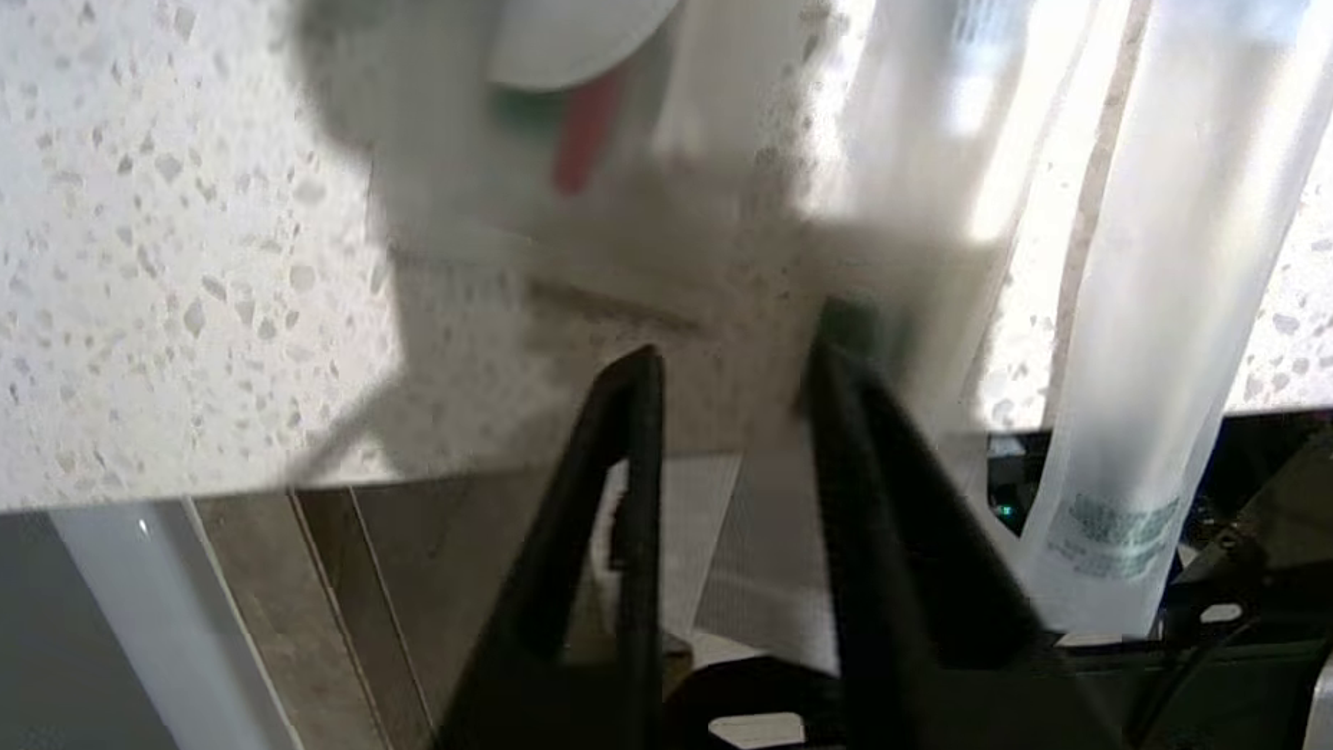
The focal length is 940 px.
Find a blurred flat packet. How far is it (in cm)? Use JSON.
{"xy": [592, 115], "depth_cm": 17.7}
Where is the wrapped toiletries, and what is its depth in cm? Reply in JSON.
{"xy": [1180, 259], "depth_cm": 17.2}
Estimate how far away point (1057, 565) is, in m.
0.203
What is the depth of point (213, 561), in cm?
49.3
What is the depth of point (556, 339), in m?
0.200
